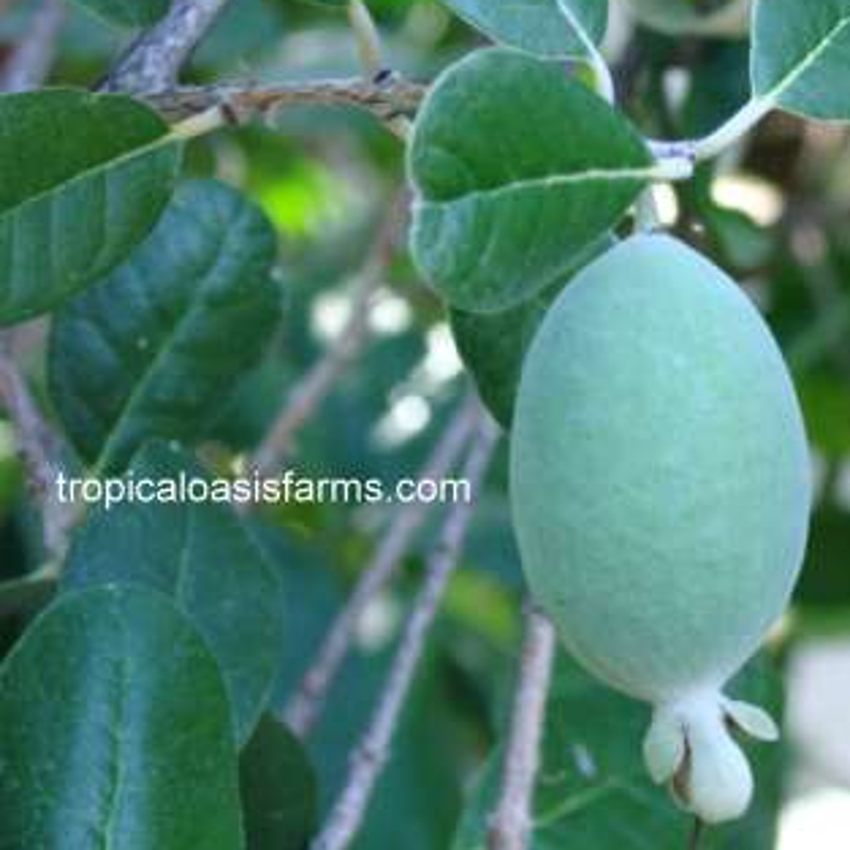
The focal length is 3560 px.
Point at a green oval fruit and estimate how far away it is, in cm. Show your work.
Position in the image: (663, 498)
Edges: (636, 237), (696, 813)
Span in the image = √((696 - 636)² + (813 - 237)²) = 579 px
Physical span ≈ 6.2 cm
Depth = focal length × physical span / span in the image = 3560 × 6.2 / 579 = 38.1 cm
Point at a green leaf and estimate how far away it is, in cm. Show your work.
Position in the image: (191, 574)
Edges: (131, 465), (275, 674)
Span in the image = √((275 - 131)² + (674 - 465)²) = 254 px
Physical span ≈ 3.3 cm
Depth = focal length × physical span / span in the image = 3560 × 3.3 / 254 = 46.3 cm
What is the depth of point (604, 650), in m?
0.384
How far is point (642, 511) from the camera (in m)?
0.377
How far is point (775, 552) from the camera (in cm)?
38.6
